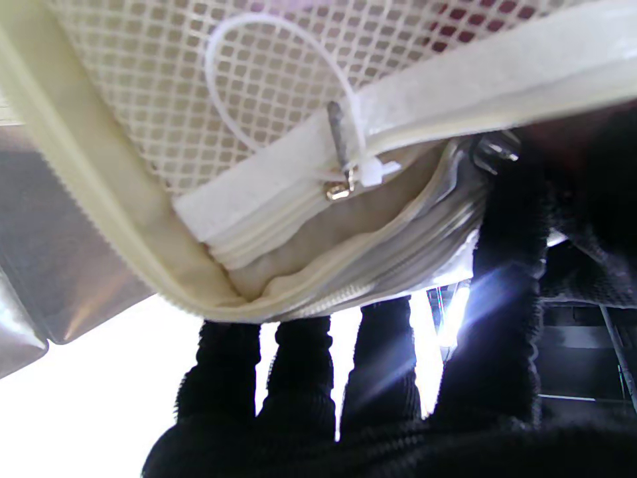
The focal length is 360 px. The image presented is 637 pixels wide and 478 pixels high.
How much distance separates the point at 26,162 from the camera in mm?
399

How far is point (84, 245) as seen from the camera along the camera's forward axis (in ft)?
1.399

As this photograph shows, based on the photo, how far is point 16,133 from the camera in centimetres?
39.9

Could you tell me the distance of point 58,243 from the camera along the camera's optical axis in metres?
0.404

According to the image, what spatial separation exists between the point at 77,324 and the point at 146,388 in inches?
4.29

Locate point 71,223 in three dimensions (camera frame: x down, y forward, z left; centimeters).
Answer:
(-1.7, 42.1, 26.8)

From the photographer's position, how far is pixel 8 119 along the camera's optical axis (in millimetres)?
375

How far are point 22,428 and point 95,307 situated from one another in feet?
0.398

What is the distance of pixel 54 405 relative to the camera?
37.1 centimetres

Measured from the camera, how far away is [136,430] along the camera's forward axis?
428 millimetres

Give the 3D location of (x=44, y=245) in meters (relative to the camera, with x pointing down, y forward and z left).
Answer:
(0.007, 0.393, 0.277)

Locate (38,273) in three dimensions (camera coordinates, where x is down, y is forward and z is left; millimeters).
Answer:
(35, 383, 275)

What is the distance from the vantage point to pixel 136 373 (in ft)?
1.447

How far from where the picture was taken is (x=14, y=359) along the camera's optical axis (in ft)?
1.152
